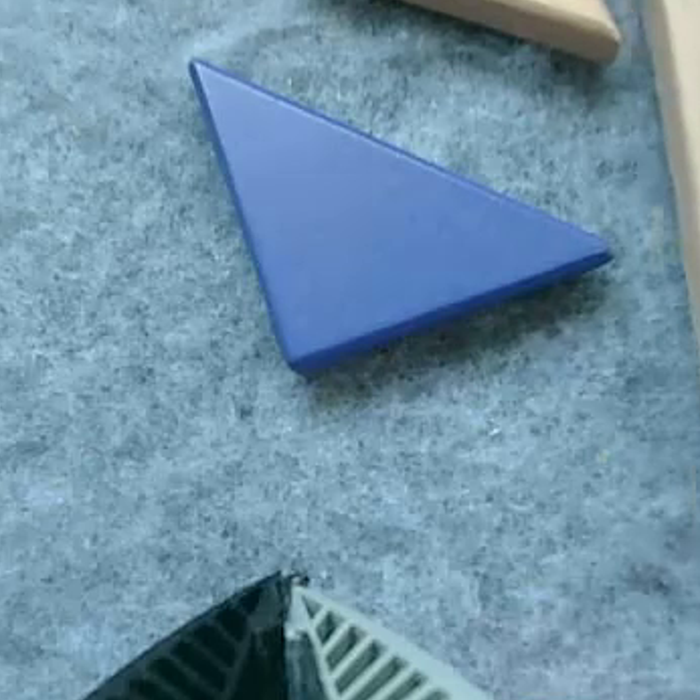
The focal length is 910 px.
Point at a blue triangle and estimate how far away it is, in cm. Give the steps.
Position in the image: (377, 243)
Endpoints: (306, 372), (404, 152)
Apparent size = √((404 - 306)² + (372 - 152)²) = 241 px
Physical size ≈ 3.3 cm
Depth = focal length × physical size / apparent size = 910 × 3.3 / 241 = 12.5 cm
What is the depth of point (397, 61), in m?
0.135
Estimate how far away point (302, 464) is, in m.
0.133
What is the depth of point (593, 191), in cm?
13.0
